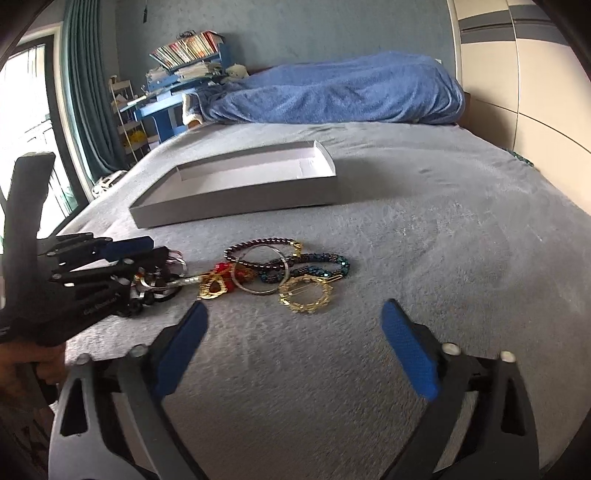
**i need the depth for the spot at (384, 163)
Tell me briefly.**
The camera is 15.2 inches from the spot at (384, 163).

**Find the distance between the spot at (384, 163) and the spot at (344, 261). Tell me briefly.**
It comes to 11.3 inches.

**How do the spot at (427, 159) and the spot at (106, 189) compare, which is closer to the camera? Tell me briefly.**
The spot at (427, 159).

**Can you tell if the spot at (344, 261) is more than 11 inches away from the camera?**
no

**Which of these two is further from the camera: the spot at (255, 324), the spot at (294, 401)? Tell me briefly.**
the spot at (255, 324)

**How far away does the spot at (484, 260) sit from the point where this was shot? Tell me briefly.**
6.4 inches or so.

